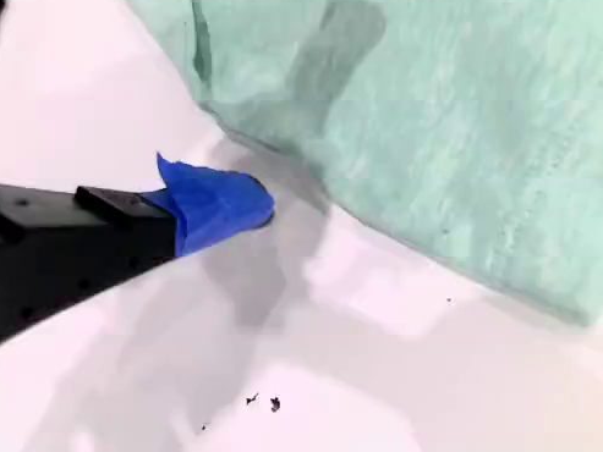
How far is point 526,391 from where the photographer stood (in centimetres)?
11.6

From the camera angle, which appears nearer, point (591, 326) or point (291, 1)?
point (591, 326)

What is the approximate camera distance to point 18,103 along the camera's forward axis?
21.2cm

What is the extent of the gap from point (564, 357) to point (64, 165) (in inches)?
6.85

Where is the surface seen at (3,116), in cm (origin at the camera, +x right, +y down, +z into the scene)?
(-11.8, -4.8, 21.6)

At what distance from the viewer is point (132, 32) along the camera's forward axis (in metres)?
0.186

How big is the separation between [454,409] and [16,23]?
22.2cm

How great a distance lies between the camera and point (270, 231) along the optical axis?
152mm

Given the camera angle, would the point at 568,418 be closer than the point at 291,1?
Yes

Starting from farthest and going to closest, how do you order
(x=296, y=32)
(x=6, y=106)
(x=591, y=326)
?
(x=6, y=106) → (x=296, y=32) → (x=591, y=326)

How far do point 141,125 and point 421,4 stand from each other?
0.101 meters

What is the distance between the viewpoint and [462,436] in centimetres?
12.1

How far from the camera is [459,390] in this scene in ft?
0.402

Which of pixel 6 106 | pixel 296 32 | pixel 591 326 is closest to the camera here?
pixel 591 326

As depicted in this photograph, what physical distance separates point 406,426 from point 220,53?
5.08 inches

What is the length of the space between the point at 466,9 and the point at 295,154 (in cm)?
6.0

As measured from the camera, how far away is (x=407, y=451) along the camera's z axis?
126 mm

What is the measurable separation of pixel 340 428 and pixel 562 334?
5.9 centimetres

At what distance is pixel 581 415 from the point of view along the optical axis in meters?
0.111

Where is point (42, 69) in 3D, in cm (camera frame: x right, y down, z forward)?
(-9.9, -6.7, 20.7)

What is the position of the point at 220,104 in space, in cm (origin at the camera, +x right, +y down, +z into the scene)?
(-2.5, -4.2, 16.4)

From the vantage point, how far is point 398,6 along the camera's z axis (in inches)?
5.42

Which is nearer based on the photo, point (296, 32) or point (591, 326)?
point (591, 326)
